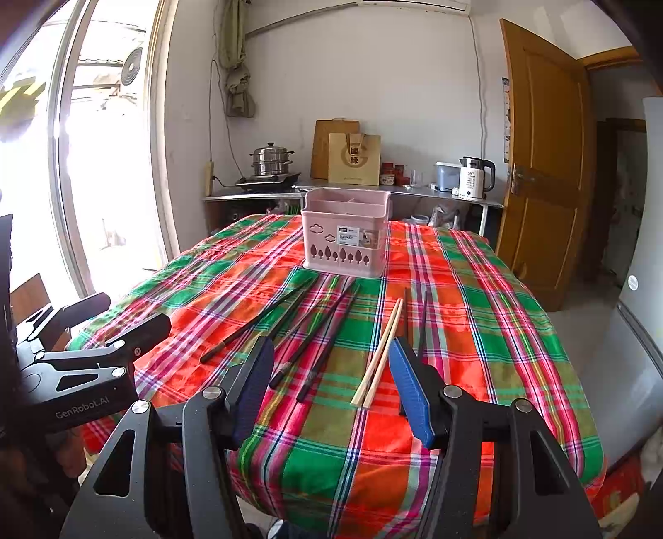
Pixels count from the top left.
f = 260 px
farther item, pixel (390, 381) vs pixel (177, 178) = pixel (177, 178)
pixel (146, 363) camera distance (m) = 0.24
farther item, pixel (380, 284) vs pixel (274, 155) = pixel (274, 155)
